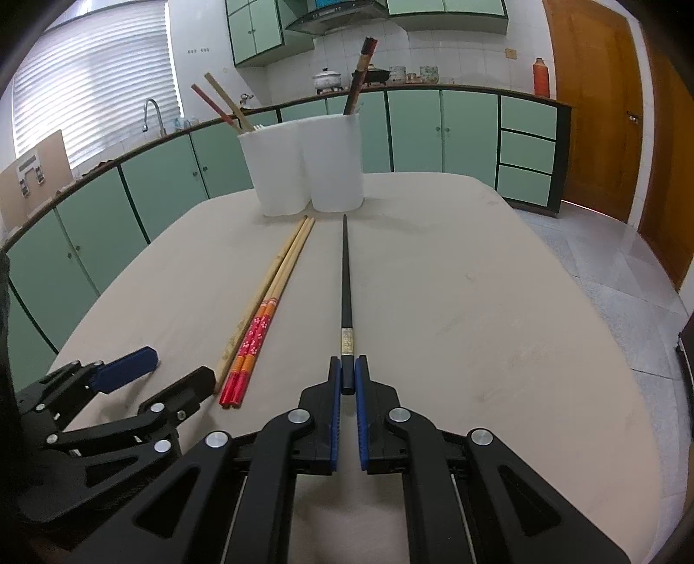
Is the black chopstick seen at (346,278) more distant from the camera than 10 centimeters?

yes

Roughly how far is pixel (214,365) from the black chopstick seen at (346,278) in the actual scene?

11.7 centimeters

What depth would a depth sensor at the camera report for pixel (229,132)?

146.9 centimeters

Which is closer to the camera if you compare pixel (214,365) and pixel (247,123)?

pixel (214,365)

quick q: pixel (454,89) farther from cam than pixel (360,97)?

no

